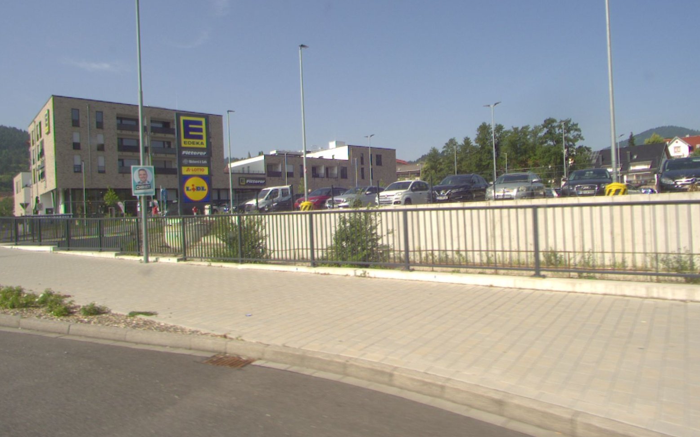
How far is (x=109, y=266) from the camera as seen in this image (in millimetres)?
12395

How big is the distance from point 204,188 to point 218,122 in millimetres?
44349

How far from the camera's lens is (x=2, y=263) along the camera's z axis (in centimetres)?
1422

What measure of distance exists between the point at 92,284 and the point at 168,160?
69165 mm

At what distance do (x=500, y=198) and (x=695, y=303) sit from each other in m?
11.1

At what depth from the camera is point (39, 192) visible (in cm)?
7366

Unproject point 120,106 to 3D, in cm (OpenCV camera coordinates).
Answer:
(-3391, -1600, 6650)

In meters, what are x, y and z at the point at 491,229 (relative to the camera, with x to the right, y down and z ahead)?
(5.23, 0.38, 16.08)

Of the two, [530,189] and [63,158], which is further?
[63,158]

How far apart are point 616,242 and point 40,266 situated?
56.7ft

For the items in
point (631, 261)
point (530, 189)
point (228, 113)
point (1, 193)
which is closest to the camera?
point (631, 261)

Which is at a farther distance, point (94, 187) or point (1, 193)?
point (94, 187)

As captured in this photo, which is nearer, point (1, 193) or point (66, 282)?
point (66, 282)

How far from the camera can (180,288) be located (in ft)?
28.0

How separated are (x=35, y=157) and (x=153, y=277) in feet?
275

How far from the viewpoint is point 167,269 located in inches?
443

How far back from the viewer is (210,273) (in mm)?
10501

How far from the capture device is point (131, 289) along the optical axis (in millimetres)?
8635

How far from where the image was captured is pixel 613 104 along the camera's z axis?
14024 millimetres

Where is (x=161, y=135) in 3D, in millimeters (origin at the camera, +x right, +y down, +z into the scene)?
(-29462, -12634, 70254)

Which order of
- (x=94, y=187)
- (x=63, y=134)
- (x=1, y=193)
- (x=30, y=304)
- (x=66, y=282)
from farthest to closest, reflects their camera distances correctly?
(x=94, y=187), (x=63, y=134), (x=1, y=193), (x=66, y=282), (x=30, y=304)

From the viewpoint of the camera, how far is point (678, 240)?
1271 centimetres

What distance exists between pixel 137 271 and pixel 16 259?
23.4ft
